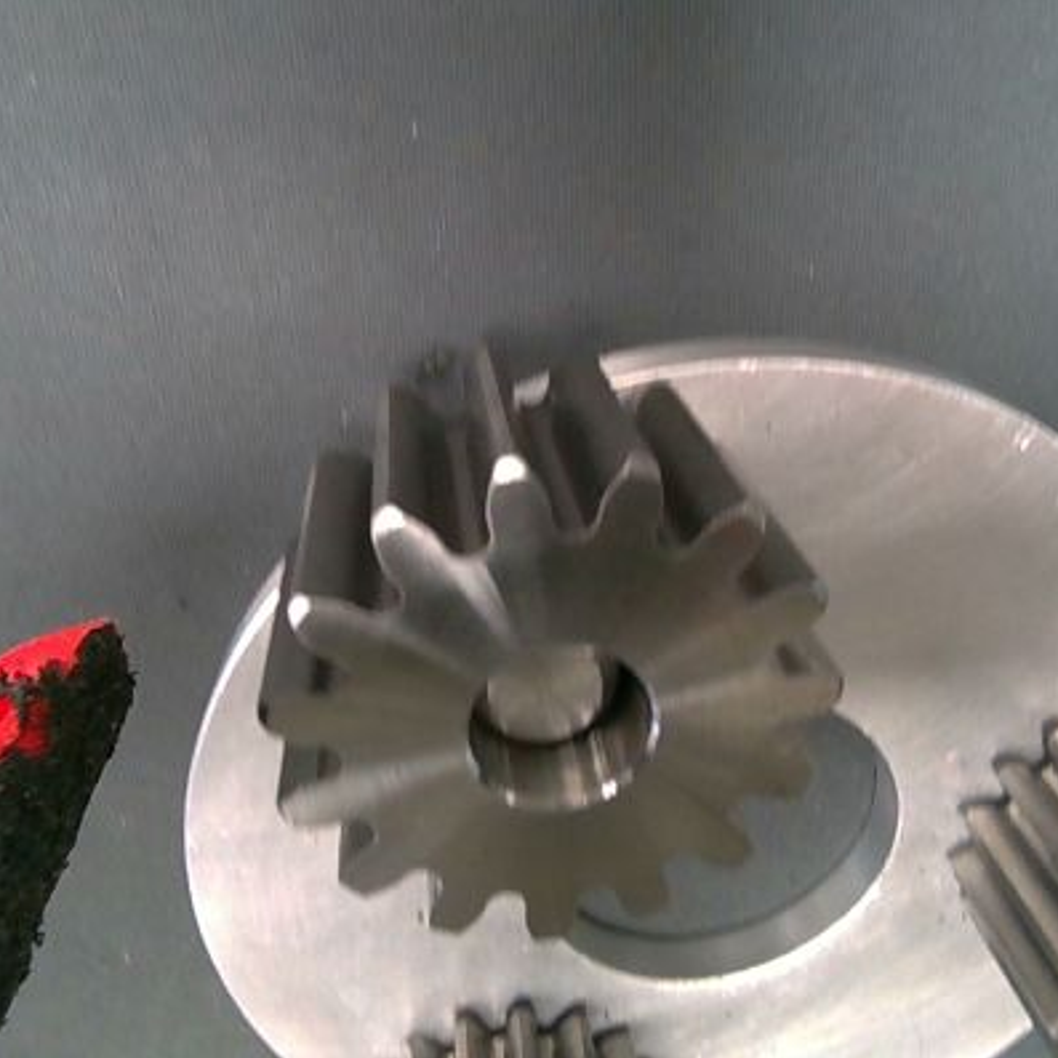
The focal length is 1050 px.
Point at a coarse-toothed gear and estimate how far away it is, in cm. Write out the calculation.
Position in the image: (544, 654)
Opposite edges: (308, 825), (742, 489)
Apparent size = sqrt((742 - 308)^2 + (825 - 489)^2) = 549 px
Actual size ≈ 4.8 cm
Depth = focal length * actual size / apparent size = 1050 * 4.8 / 549 = 9.2 cm
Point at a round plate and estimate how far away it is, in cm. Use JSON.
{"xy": [1006, 592], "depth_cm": 12.4}
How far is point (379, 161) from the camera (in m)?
0.11
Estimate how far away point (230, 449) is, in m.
0.12
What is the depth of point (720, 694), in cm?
8.8
